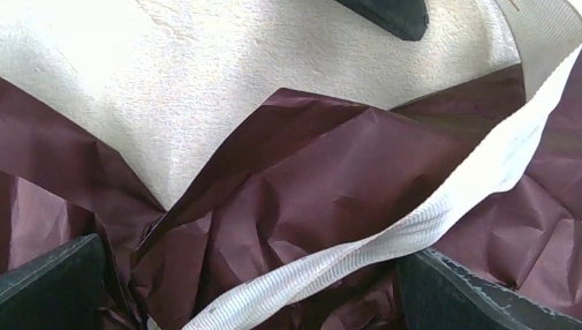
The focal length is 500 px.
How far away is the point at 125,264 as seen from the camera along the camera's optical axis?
159 millimetres

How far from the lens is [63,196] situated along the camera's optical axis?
0.162 m

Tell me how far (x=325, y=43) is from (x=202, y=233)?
8.6cm

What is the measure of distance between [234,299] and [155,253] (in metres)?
0.033

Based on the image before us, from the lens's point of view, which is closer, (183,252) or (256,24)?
(183,252)

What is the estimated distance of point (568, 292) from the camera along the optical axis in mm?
145

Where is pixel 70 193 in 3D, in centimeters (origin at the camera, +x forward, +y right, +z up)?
(16.4, -7.4, -0.9)

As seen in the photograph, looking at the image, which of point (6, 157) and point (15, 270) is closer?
point (15, 270)

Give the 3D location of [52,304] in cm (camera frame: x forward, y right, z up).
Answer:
(11.2, -5.5, -3.2)

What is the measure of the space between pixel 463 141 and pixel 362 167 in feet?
0.100

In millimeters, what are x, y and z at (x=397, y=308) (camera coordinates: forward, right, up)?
(145, 31, -42)

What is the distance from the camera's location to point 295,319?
0.142 m

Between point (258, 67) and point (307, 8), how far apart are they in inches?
1.11

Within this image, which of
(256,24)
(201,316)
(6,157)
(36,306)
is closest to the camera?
(36,306)

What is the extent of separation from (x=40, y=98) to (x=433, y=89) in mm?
148

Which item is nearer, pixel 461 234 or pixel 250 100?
pixel 461 234

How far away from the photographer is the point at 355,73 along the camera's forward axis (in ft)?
0.599

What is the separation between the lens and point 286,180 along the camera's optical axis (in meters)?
0.137

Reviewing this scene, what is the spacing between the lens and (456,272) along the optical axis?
11.4 centimetres

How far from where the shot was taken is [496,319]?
8.8 centimetres

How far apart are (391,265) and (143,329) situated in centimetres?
7.7

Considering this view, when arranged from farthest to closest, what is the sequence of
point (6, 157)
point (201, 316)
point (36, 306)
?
1. point (6, 157)
2. point (201, 316)
3. point (36, 306)

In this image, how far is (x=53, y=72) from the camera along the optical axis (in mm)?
190
